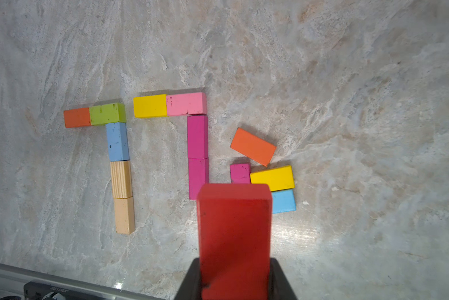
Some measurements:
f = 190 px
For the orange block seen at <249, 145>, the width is 3 cm.
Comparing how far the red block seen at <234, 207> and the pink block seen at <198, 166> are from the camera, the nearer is the red block.
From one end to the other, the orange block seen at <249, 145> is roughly 6 cm.
